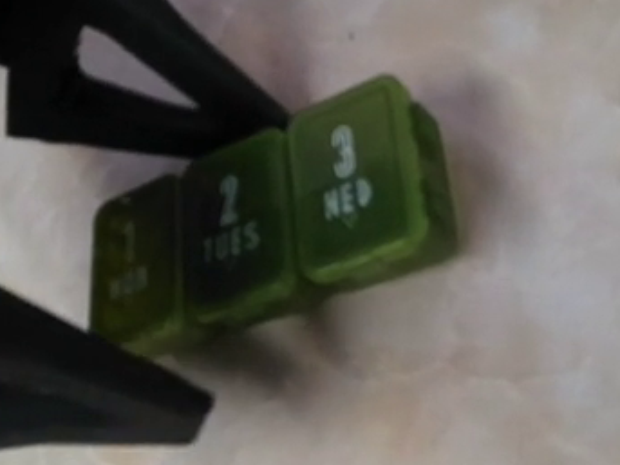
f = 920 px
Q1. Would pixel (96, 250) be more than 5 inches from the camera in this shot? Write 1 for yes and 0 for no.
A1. 1

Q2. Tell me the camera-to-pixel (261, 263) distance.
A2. 7.5 inches

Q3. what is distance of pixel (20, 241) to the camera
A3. 11.1 inches

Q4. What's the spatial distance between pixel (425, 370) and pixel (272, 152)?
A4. 2.2 inches

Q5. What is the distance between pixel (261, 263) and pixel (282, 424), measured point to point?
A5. 1.5 inches

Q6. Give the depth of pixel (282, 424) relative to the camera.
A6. 7.9 inches

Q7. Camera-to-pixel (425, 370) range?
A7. 7.3 inches

